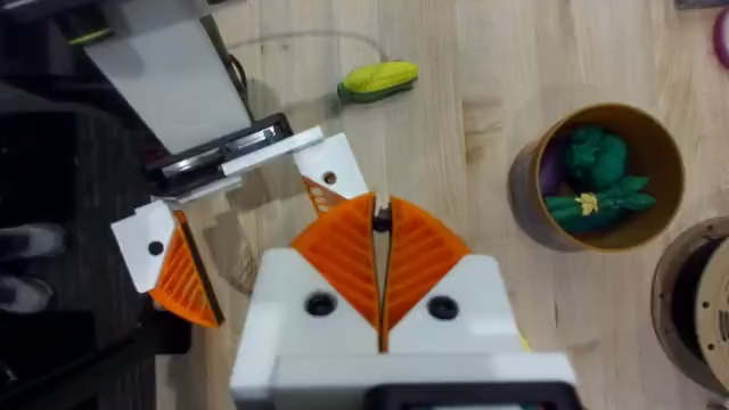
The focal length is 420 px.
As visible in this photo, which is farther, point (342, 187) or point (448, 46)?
point (448, 46)

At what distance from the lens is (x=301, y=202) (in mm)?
475

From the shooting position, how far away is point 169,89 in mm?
239

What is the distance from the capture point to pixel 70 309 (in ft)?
4.360

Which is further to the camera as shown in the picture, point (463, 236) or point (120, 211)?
point (120, 211)

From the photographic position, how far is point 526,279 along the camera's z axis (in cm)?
47.4

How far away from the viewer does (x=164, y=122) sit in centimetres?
25.3

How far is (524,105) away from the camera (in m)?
0.490

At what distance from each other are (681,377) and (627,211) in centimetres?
21.1

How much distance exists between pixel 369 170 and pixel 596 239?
0.823 feet

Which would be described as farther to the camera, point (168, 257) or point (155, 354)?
point (155, 354)

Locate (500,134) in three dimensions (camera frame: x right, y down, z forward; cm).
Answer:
(15.3, -7.4, 48.6)

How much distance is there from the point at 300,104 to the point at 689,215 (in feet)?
1.551

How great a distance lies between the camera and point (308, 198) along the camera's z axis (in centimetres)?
47.5

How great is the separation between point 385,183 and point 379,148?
0.042 m

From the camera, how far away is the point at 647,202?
0.406 meters

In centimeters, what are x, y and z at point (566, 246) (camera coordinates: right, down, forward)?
(22.0, 5.3, 46.3)

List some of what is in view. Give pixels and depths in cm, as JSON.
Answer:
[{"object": "bucket", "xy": [535, 171], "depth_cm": 38.2}, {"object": "brown filament spool", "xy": [695, 308], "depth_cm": 41.2}, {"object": "green vegetable", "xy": [592, 181], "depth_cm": 41.8}]
